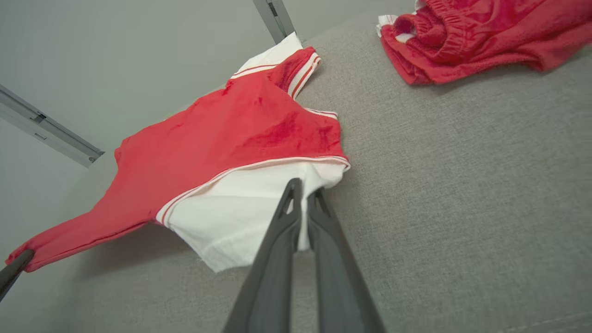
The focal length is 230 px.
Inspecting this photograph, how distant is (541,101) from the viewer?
170mm

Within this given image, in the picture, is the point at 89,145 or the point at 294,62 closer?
the point at 294,62

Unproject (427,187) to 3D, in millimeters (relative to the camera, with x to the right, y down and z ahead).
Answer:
(104, 17, 177)

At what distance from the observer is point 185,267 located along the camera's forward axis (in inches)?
9.43

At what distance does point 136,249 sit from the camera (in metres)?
0.285

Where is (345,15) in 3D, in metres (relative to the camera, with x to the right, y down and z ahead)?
(0.160, -0.476, 0.708)

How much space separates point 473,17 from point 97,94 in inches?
44.71

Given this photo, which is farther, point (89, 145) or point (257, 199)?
point (89, 145)

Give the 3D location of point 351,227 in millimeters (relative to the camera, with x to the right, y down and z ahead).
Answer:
(46, 50, 187)

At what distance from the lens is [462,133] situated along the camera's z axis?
0.185 m

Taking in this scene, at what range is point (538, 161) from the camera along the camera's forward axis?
0.153m

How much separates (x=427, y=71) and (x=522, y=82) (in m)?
0.077

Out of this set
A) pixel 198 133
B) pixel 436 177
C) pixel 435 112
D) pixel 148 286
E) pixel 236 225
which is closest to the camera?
pixel 236 225

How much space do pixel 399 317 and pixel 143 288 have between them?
26.4 centimetres

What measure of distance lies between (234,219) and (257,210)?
0.016m

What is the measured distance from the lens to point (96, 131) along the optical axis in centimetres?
97.2

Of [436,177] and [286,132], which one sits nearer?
[436,177]

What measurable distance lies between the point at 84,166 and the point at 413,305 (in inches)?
49.13

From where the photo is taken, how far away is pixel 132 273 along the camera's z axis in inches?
10.54

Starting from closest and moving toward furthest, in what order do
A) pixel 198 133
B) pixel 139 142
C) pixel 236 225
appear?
pixel 236 225
pixel 198 133
pixel 139 142

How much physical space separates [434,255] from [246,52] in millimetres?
813

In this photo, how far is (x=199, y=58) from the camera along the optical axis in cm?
78.1

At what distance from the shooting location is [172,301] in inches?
9.04
